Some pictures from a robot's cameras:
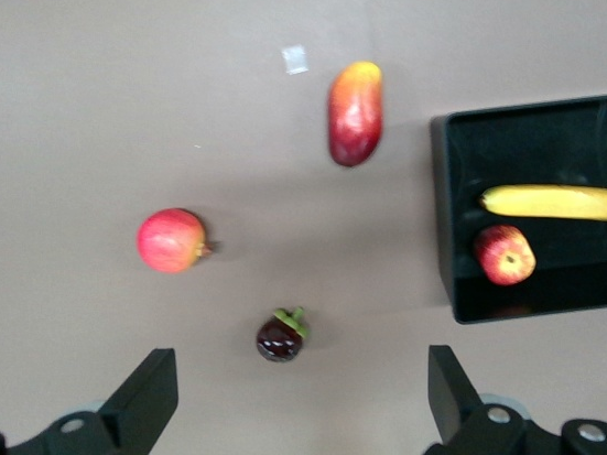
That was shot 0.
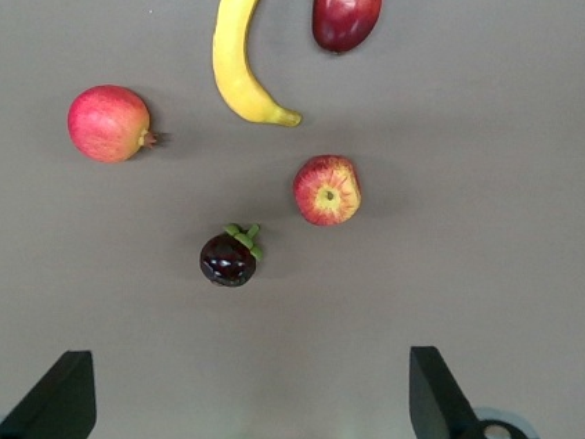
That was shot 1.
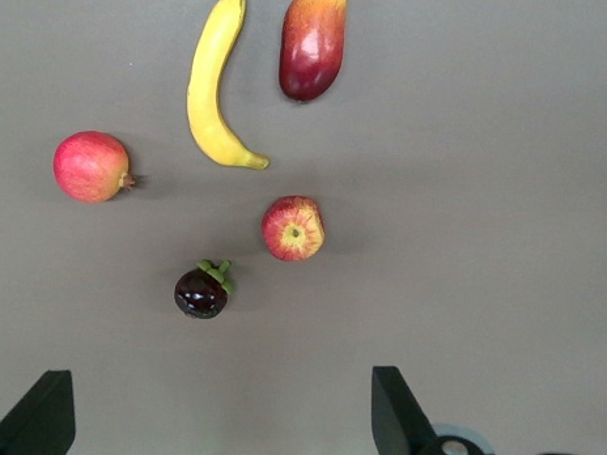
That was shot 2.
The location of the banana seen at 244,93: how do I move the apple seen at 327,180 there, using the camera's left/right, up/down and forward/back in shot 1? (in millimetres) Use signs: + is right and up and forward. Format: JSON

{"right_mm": -82, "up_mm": 86, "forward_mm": 5}

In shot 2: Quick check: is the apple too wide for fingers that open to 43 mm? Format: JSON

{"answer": true}

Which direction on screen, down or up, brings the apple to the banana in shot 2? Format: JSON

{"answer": "up"}

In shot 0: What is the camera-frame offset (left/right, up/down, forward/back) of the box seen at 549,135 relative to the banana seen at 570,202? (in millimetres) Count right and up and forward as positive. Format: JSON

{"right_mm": -15, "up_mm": 85, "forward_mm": 23}

